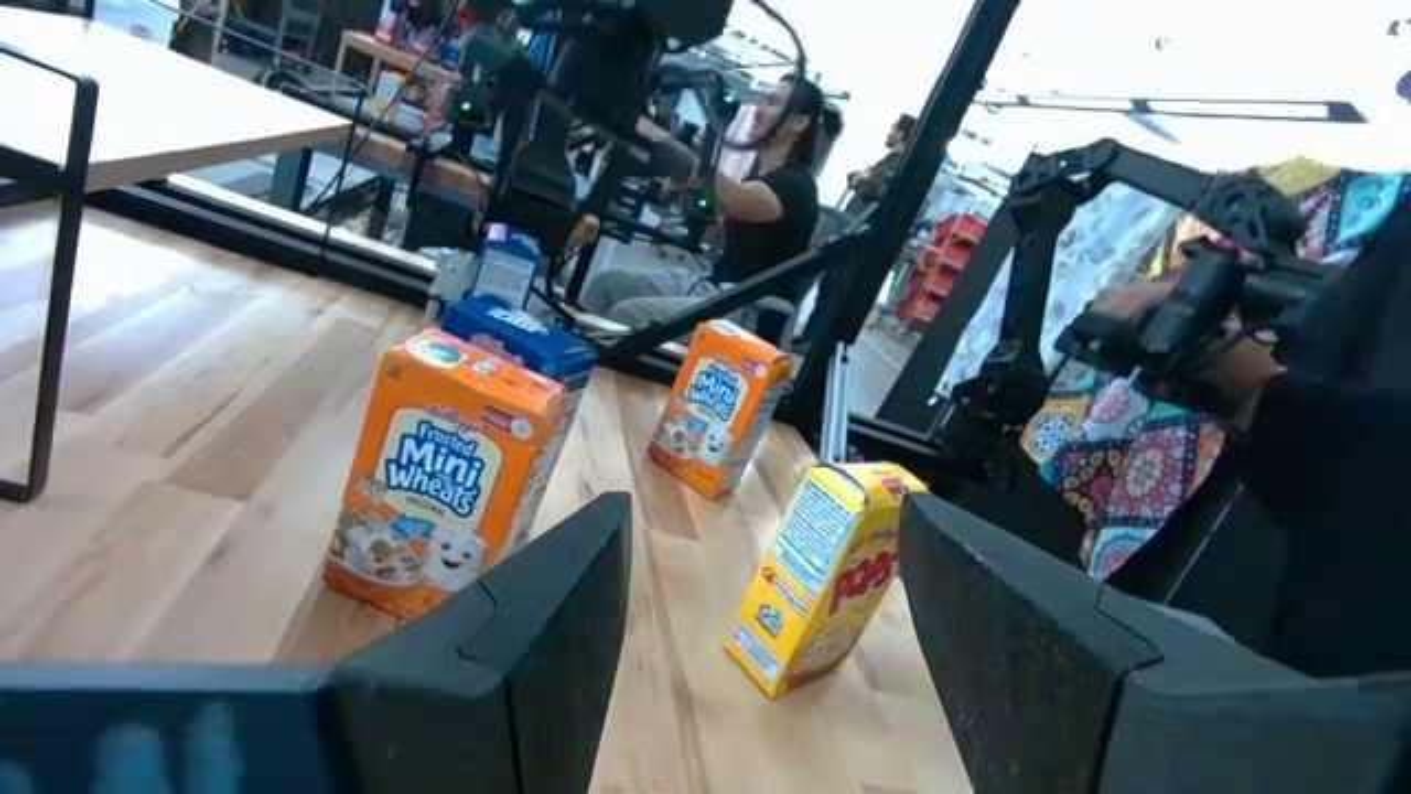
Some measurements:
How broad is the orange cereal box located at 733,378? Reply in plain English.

Just about 78mm.

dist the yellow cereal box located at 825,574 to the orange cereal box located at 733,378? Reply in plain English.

The distance is about 229mm.

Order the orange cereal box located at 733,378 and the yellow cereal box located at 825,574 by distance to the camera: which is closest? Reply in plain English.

The yellow cereal box is in front.

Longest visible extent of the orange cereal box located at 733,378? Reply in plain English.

About 131mm, I think.

